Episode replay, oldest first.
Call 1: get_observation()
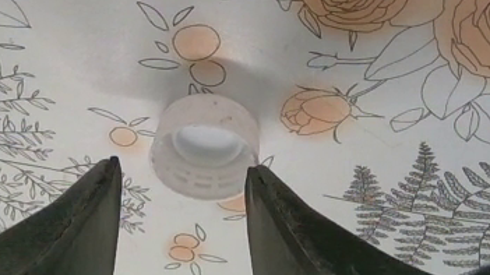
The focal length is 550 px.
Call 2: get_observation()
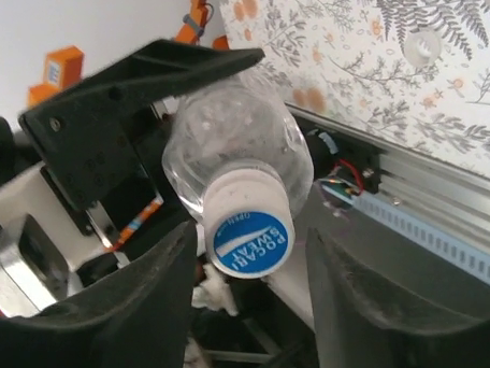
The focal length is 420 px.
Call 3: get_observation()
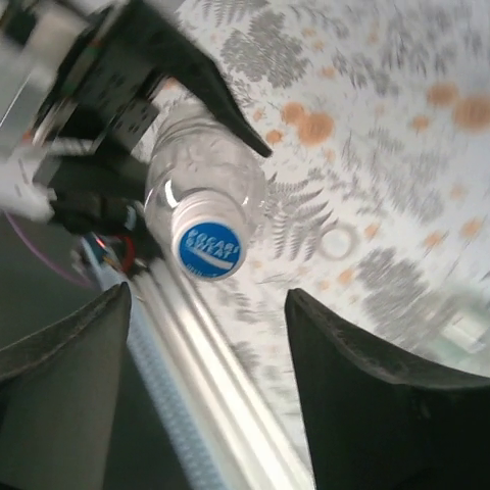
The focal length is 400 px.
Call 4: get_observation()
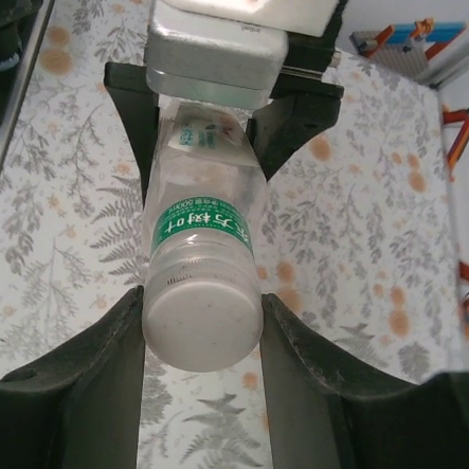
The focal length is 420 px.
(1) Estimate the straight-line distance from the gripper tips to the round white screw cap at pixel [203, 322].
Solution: ~0.019 m.
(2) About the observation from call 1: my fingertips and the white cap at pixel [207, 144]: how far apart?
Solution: ~0.013 m.
